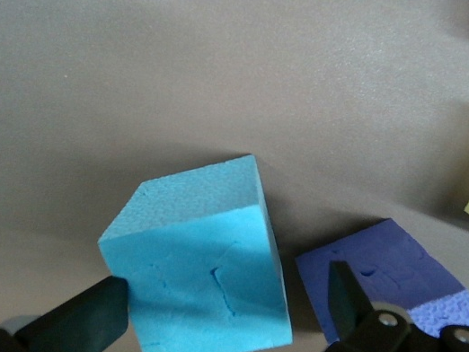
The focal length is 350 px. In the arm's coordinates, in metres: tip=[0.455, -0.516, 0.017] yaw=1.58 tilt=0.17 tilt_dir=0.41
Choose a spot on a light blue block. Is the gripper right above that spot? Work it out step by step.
Light blue block: pixel (201, 272)
Going straight down, the gripper lands at: (227, 278)
Gap right in the picture ~ -0.009 m
Gap up in the picture ~ 0.026 m
Picture right, in the arm's axes = (cos(yaw), sin(yaw)) = (cos(1.58), sin(1.58)) = (-0.009, 1.000)
Picture up, in the arm's axes = (-sin(yaw), cos(yaw)) = (-1.000, -0.009)
Move = gap right * picture right + gap up * picture up = -0.009 * (-0.009, 1.000) + 0.026 * (-1.000, -0.009) = (-0.026, -0.009) m
Goal = tip + move = (0.455, -0.516) + (-0.026, -0.009) = (0.429, -0.525) m
Length of the move = sqrt((-0.026)**2 + (-0.009)**2) = 0.028 m
Lined up (within 0.02 m)? 0.028 >= 0.02, so no
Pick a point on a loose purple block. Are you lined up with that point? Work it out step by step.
Loose purple block: pixel (390, 278)
Going straight down, the gripper lands at: (227, 278)
Gap right in the picture ~ 0.070 m
Gap up in the picture ~ 0.007 m
Picture right, in the arm's axes = (cos(yaw), sin(yaw)) = (cos(1.58), sin(1.58)) = (-0.009, 1.000)
Picture up, in the arm's axes = (-sin(yaw), cos(yaw)) = (-1.000, -0.009)
Move = gap right * picture right + gap up * picture up = 0.070 * (-0.009, 1.000) + 0.007 * (-1.000, -0.009) = (-0.008, 0.070) m
Goal = tip + move = (0.455, -0.516) + (-0.008, 0.070) = (0.447, -0.446) m
Length of the move = sqrt((-0.008)**2 + 0.070**2) = 0.070 m
Lined up (within 0.02 m)? 0.070 >= 0.02, so no
